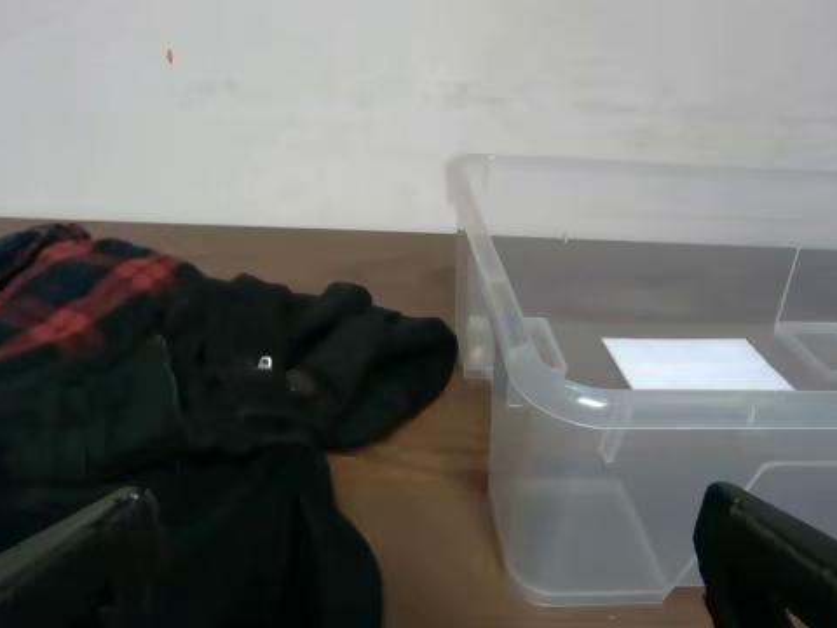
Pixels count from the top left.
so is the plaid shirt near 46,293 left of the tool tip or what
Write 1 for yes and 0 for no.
1
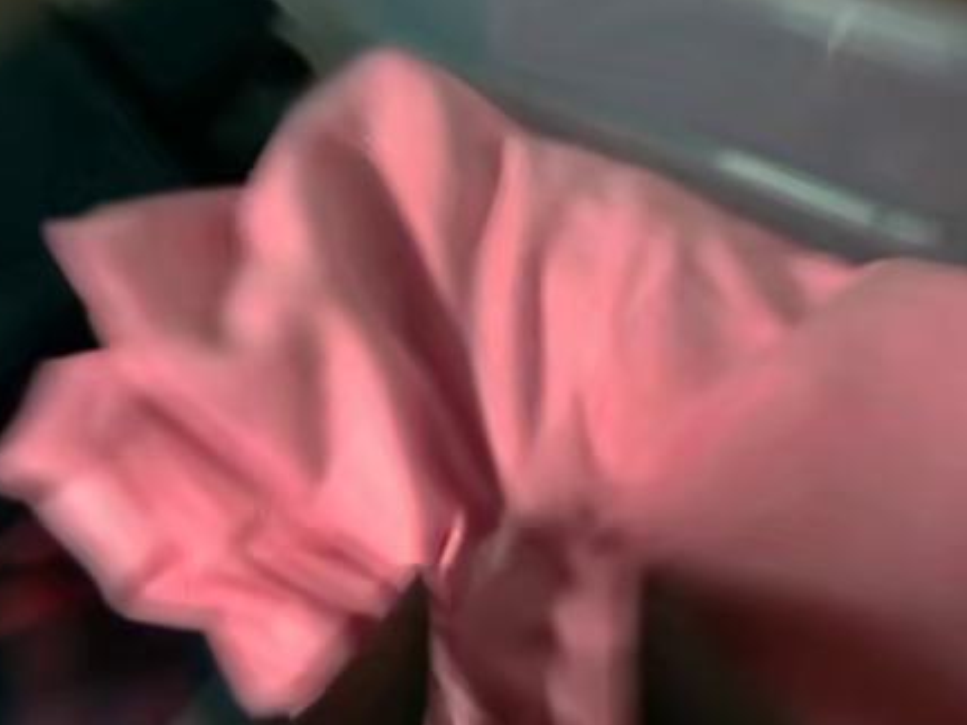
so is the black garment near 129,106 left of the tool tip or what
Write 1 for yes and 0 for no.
1
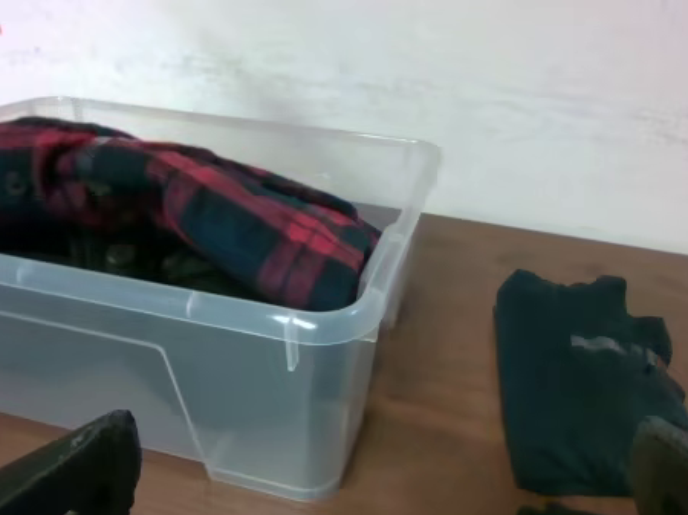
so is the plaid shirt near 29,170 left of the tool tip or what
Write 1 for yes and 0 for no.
1
